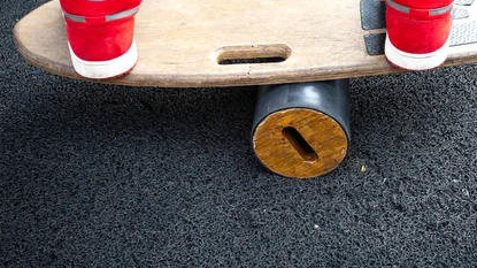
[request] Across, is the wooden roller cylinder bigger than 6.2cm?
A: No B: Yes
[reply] B
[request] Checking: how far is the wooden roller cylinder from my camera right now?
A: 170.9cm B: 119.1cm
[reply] B
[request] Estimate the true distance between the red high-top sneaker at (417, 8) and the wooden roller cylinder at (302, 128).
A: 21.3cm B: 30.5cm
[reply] A
